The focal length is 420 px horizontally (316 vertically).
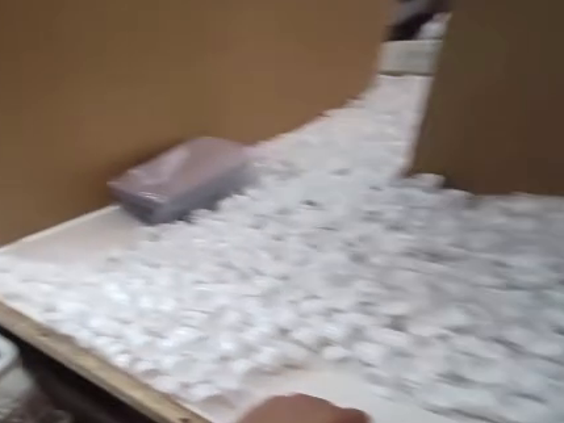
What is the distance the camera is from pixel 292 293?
1.605ft

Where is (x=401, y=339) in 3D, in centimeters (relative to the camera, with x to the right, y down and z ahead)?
(11.3, 16.4, 45.4)

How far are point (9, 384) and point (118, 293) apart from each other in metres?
0.236

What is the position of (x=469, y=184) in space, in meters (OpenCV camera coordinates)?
(0.214, -0.034, 0.684)

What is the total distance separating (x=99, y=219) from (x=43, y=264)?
0.136 meters

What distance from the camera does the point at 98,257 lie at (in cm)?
53.1

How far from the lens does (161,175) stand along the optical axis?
638mm

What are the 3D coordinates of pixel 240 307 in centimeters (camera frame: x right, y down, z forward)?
(-3.7, 13.5, 46.3)

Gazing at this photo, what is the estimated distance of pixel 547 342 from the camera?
476 mm

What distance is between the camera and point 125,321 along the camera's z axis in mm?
422

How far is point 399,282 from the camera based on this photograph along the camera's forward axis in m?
0.515

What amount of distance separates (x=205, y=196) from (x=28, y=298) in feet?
1.096

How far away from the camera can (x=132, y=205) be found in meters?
0.601

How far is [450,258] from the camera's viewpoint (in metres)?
0.556

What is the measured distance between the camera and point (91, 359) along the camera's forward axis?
1.183ft
